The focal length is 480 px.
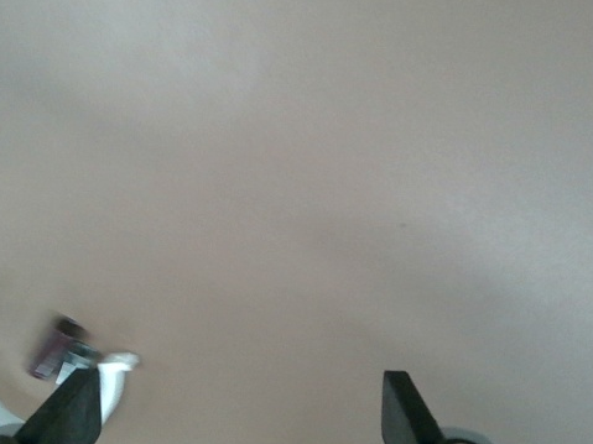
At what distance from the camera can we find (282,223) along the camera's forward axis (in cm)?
47.1

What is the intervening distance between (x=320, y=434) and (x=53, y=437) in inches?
17.30

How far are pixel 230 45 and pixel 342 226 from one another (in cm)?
20.2

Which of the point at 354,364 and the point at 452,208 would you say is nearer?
the point at 452,208

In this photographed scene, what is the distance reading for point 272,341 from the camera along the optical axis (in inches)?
19.40

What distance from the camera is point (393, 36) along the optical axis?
0.44m

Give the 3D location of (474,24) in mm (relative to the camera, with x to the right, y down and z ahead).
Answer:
(160, -178, 435)

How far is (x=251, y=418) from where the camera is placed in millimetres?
509

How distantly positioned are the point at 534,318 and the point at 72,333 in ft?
1.53

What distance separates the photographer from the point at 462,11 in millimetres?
434

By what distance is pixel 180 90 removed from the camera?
0.45 metres

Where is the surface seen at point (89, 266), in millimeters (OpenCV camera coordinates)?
(-212, 46, 480)

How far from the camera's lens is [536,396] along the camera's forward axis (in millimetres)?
501

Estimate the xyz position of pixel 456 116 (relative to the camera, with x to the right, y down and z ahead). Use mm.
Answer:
(148, -98, 451)

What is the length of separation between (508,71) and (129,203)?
1.242 feet

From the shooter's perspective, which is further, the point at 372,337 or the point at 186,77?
the point at 372,337

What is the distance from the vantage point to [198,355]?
49.7cm

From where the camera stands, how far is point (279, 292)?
483 mm

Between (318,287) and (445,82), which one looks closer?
(445,82)

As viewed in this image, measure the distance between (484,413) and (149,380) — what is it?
0.35 meters

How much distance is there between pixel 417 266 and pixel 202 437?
292 millimetres
